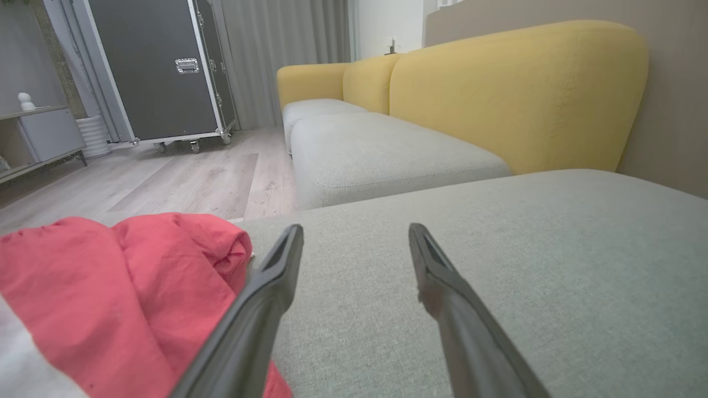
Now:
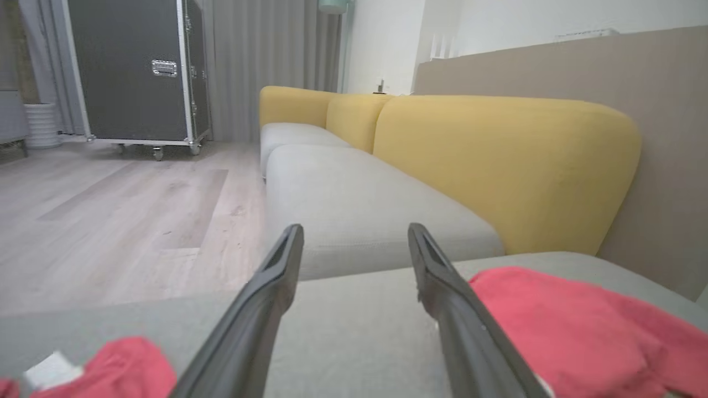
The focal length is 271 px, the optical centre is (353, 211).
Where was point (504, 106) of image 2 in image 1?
[505, 40]
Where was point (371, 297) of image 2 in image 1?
[375, 205]
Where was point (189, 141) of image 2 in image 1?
[220, 131]
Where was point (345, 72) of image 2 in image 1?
[356, 40]
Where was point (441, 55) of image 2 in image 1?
[449, 2]
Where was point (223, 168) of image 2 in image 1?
[254, 152]
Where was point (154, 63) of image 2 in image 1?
[177, 62]
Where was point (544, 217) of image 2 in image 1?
[549, 141]
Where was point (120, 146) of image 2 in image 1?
[162, 145]
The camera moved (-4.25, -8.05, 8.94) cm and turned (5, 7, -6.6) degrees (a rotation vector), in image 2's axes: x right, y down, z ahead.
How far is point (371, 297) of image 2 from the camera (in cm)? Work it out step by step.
In image 1: (375, 205)
Lens distortion: small
Without the rotation = (375, 205) rotated by (-5, -7, 6.6) degrees = (341, 229)
Parallax in y = 229 - 297 = -68 px
Pixels from centre = 229 - 211 = 18 px
Depth = (focal length · move down - pixels from centre · move ahead) / parallax = (271 · (-8.05) - 18 · 8.94) / (-68) = (-2181.55 - 160.92) / (-68) = -2342.47 / (-68) = 34.4 cm
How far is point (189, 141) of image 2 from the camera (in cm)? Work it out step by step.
In image 1: (220, 131)
Lens distortion: small
Without the rotation = (220, 131) rotated by (-5, -7, 6.6) degrees = (190, 134)
Parallax in y = 134 - 141 = -7 px, too small to triangulate
Estimated depth ≈ 213.7 cm
